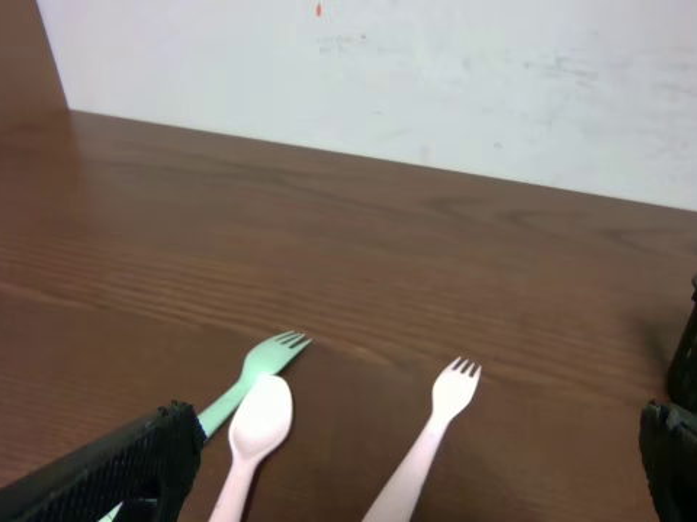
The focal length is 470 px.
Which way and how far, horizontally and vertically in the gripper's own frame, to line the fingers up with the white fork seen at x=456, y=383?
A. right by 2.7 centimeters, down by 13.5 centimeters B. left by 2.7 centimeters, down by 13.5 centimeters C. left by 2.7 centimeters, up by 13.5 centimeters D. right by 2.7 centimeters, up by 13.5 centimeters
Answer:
A
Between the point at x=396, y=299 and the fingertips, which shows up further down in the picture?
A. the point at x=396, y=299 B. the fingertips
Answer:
B
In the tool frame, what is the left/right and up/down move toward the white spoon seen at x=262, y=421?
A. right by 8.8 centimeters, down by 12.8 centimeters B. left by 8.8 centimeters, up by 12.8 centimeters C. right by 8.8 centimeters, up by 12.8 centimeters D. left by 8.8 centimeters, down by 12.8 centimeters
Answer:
D
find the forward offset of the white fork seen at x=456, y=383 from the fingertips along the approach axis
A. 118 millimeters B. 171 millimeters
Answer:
B
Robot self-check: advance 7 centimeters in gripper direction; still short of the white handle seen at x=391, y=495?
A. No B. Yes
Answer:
B
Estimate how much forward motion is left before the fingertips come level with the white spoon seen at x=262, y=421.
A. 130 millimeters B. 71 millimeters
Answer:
A
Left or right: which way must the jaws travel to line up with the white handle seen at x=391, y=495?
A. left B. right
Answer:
A
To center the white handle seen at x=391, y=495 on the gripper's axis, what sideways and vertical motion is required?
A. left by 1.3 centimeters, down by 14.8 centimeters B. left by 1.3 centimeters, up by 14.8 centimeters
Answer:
A
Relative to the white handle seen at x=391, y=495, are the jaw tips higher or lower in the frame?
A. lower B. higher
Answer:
B
